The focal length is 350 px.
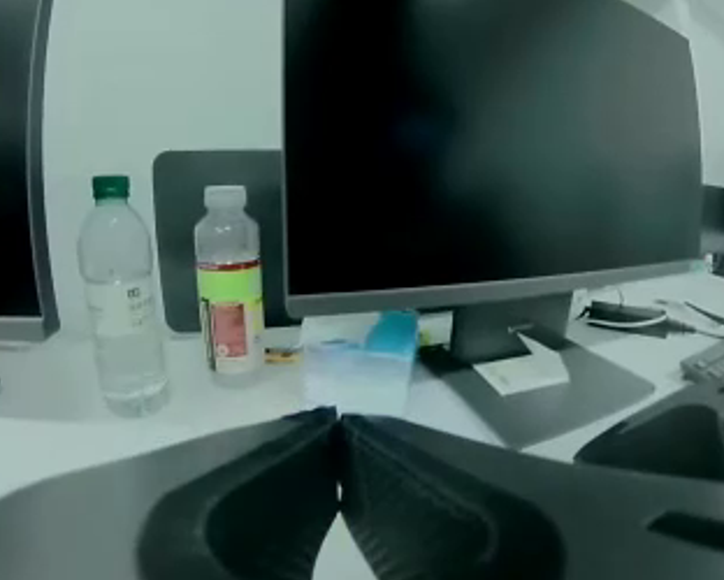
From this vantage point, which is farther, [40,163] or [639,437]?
[639,437]

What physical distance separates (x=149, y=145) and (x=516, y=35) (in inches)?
24.85

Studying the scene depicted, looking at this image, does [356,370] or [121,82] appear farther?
[121,82]

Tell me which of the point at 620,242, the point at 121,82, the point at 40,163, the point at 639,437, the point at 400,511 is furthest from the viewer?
the point at 121,82

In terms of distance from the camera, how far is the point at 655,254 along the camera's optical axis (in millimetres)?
340

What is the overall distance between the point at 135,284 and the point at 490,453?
0.932 ft

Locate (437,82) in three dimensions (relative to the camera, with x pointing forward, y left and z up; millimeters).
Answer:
(229, -58, 152)

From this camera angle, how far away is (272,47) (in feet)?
1.906

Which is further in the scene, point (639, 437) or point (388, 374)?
point (388, 374)

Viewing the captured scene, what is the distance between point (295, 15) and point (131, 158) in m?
0.544

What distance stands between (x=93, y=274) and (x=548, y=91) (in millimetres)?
412

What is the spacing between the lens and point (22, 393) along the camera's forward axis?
0.908 feet

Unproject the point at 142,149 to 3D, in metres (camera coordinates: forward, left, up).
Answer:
(0.560, 0.418, 0.262)

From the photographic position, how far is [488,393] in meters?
0.332

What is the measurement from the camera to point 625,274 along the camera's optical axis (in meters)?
0.327

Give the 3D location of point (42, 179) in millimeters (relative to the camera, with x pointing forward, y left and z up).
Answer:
(159, 195, 63)

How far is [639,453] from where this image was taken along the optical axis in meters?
0.180

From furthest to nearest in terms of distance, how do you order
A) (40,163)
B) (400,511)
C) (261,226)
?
(261,226)
(40,163)
(400,511)

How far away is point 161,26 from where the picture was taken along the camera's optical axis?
19.80 inches

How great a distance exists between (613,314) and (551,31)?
0.419 m

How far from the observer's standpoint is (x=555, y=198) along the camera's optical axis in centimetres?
28.1

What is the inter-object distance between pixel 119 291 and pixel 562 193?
38.6cm

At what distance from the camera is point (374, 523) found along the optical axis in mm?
89
